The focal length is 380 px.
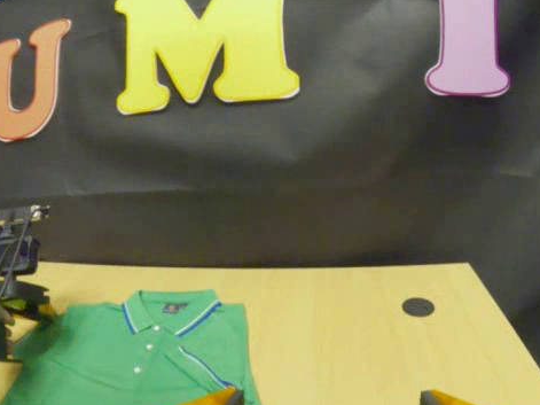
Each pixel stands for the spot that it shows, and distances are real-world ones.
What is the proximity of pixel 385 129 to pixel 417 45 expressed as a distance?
18.4 centimetres

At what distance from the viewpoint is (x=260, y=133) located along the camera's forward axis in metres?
0.644

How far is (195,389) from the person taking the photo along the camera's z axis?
16.55 inches

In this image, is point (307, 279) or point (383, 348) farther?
point (307, 279)

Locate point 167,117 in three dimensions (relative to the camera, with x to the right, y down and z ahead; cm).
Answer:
(-19.7, -18.3, 66.4)

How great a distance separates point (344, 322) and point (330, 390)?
0.486 feet

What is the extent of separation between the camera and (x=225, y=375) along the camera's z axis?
1.444 feet

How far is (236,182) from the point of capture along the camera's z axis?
2.232 ft

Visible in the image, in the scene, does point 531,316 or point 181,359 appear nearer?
point 181,359

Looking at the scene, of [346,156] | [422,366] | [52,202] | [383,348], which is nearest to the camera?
[422,366]

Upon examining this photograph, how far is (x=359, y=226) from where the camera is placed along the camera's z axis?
67.6 cm

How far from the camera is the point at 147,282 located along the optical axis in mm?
711

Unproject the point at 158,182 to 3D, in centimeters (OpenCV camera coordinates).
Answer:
(-22.2, -4.6, 70.7)

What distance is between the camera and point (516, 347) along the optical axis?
39.9 centimetres

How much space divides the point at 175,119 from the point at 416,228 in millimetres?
514

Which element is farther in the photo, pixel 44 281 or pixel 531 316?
pixel 44 281

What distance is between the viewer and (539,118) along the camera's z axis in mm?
534

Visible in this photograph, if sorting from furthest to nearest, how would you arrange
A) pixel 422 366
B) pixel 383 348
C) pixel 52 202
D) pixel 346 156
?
pixel 52 202 > pixel 346 156 > pixel 383 348 > pixel 422 366

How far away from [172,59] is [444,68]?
488 mm

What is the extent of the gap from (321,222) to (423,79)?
1.151 ft

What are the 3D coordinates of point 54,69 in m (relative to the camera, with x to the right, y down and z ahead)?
(-0.495, -0.341, 0.663)

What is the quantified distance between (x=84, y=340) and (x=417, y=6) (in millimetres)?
863

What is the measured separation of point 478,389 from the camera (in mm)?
348
